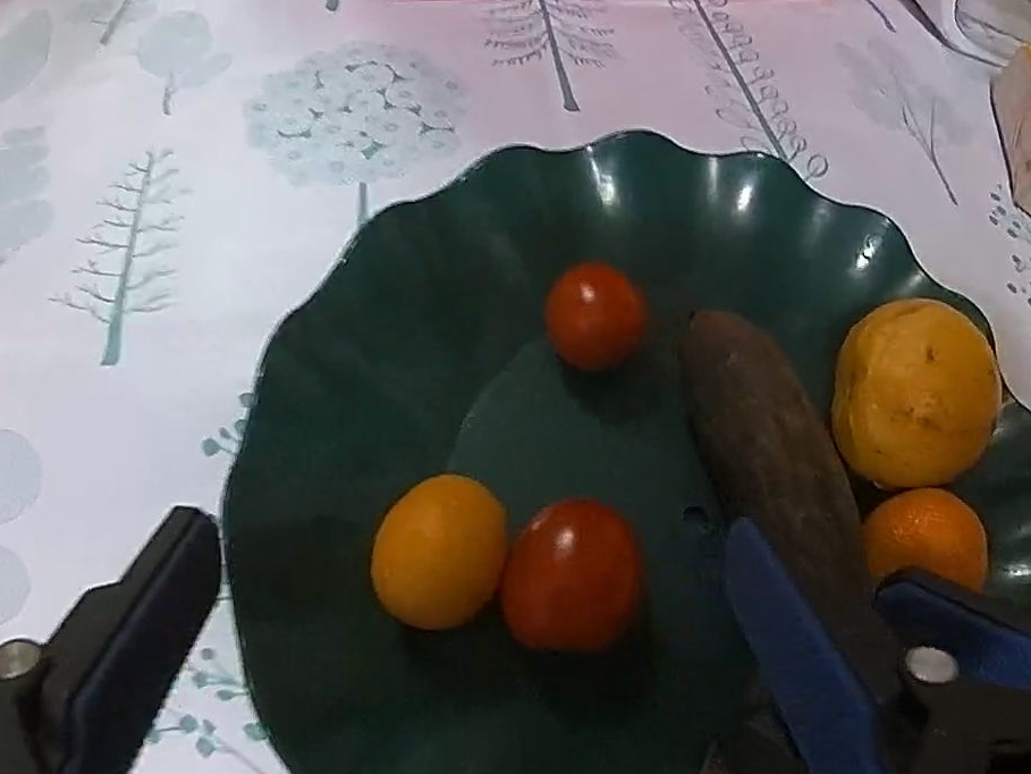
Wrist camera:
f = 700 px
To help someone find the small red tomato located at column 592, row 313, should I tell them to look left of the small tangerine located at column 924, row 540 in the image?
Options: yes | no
yes
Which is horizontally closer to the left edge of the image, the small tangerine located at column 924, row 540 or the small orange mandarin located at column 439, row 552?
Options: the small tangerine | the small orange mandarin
the small orange mandarin
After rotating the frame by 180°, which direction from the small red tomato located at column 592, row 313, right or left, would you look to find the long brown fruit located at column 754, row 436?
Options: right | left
left
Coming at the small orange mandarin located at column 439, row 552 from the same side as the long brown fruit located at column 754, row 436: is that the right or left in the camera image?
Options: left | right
right
